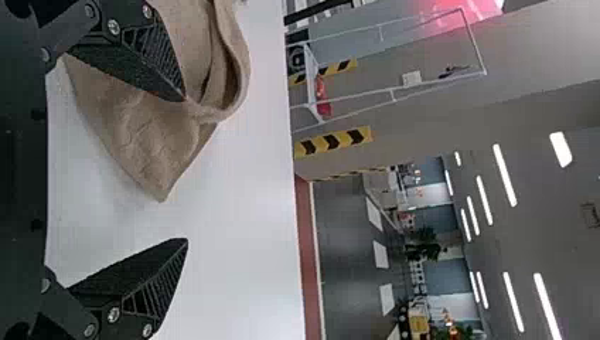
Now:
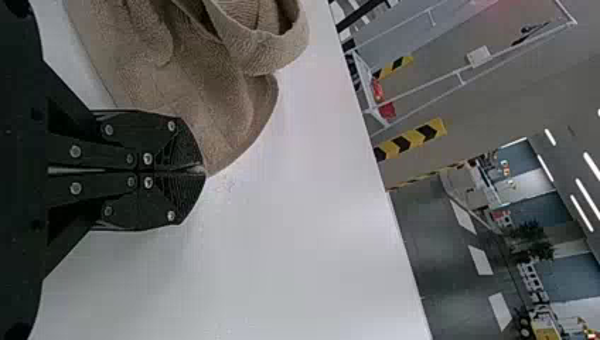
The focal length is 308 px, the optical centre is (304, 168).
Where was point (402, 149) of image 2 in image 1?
[331, 147]
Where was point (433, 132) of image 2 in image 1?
[361, 138]
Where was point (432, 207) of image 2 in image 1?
[349, 202]
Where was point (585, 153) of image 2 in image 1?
[478, 176]
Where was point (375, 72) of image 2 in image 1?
[322, 69]
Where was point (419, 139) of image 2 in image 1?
[347, 141]
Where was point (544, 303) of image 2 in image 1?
[422, 295]
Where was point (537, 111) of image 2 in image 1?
[446, 138]
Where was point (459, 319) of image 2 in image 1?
[351, 303]
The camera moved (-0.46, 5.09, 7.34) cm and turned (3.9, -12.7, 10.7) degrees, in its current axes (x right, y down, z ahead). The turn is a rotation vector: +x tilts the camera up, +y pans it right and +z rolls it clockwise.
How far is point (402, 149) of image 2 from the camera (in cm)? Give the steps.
Match in image 1: (331, 147)
Lens distortion: small
Corrected for the turn = (331, 147) rotated by (-3.9, 12.7, -10.7) degrees = (399, 156)
Shift in y = 156 - 149 = 7 px, too small to triangulate
Estimated depth ≈ 222.5 cm
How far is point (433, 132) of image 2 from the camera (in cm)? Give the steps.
Match in image 1: (361, 138)
Lens distortion: small
Corrected for the turn = (361, 138) rotated by (-3.9, 12.7, -10.7) degrees = (430, 140)
Shift in y = 140 - 132 = 8 px, too small to triangulate
Estimated depth ≈ 210.4 cm
